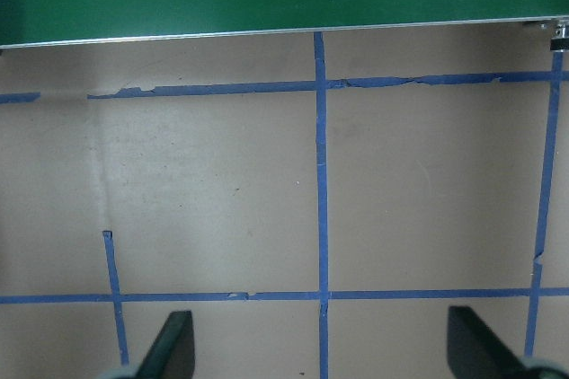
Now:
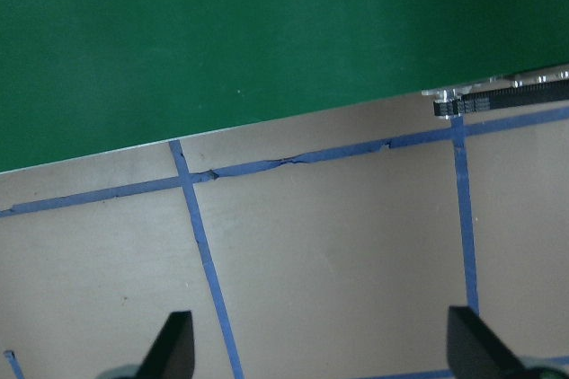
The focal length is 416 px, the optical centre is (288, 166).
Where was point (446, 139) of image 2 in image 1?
[546, 80]
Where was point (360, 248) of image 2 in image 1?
[457, 167]
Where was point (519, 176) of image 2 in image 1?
out of view
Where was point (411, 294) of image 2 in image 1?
[491, 214]
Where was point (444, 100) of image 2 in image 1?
[562, 36]
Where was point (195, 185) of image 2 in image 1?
[328, 91]
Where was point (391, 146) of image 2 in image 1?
[501, 80]
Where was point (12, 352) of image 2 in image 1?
[110, 232]
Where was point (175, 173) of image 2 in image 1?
[313, 77]
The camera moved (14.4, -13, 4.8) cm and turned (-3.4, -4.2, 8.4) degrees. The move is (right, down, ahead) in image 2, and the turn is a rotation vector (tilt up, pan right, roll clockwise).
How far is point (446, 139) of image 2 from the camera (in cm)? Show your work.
Match in image 1: (546, 80)
Lens distortion: small
Corrected for the turn = (546, 80) rotated by (3.4, 4.2, -8.4) degrees = (577, 7)
Parallax in y = 7 − 139 = -132 px
Pixels from centre = 7 − 166 = -159 px
Depth = (focal length × move down − pixels from centre × move ahead) / parallax = (416 × (-13) − (-159) × 4.8) / (-132) = (-5408 − (-763.2)) / (-132) = -4644.8 / (-132) = 35.2 cm
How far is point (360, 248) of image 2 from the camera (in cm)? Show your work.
Match in image 1: (457, 167)
Lens distortion: small
Corrected for the turn = (457, 167) rotated by (3.4, 4.2, -8.4) degrees = (491, 114)
Parallax in y = 114 − 248 = -134 px
Pixels from centre = 114 − 166 = -52 px
Depth = (focal length × move down − pixels from centre × move ahead) / parallax = (416 × (-13) − (-52) × 4.8) / (-134) = (-5408 − (-249.6)) / (-134) = -5158.4 / (-134) = 38.5 cm
